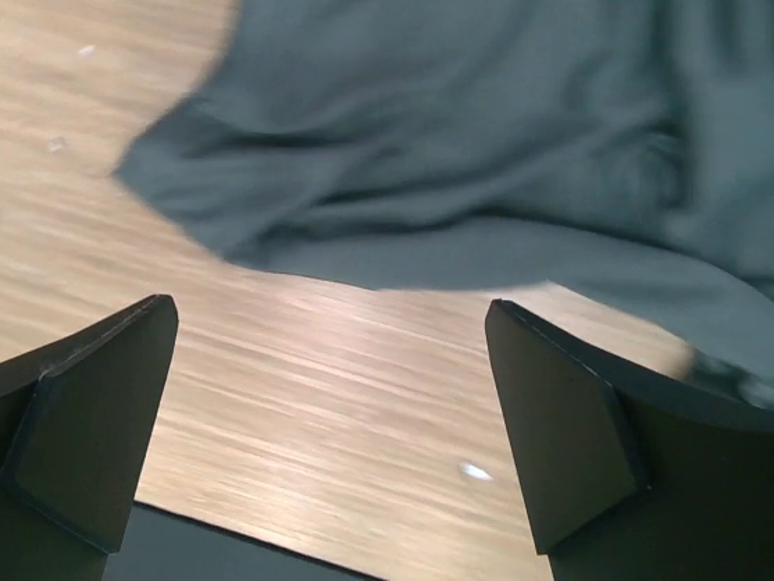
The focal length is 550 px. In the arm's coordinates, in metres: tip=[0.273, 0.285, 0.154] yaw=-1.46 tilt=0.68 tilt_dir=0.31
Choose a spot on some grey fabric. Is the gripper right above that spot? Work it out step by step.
Grey fabric: at (456, 100)
Going straight down, the gripper lands at: (371, 230)
Error right in the image ≈ 0.039 m
Error up in the image ≈ 0.064 m
Image right, in the arm's axes = (cos(yaw), sin(yaw)) = (cos(-1.46), sin(-1.46)) = (0.111, -0.994)
Image up, in the arm's axes = (-sin(yaw), cos(yaw)) = (0.994, 0.111)
Move = error right · image right + error up · image up = 0.039 · (0.111, -0.994) + 0.064 · (0.994, 0.111) = (0.068, -0.032) m
Goal = tip + move = (0.273, 0.285) + (0.068, -0.032) = (0.341, 0.253) m
Length of the move = √(0.068² + (-0.032)²) = 0.075 m
Lined up (within 0.02 m)? 0.075 ≥ 0.02, so no
